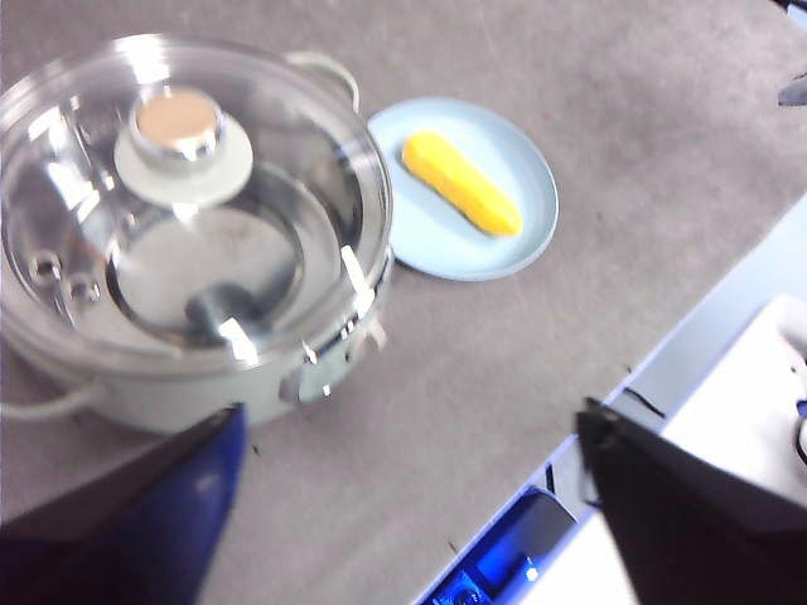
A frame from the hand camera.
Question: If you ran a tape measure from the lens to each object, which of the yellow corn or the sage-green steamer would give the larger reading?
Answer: the yellow corn

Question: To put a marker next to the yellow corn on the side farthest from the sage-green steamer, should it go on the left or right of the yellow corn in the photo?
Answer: right

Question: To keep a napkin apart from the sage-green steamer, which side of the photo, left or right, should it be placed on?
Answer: right

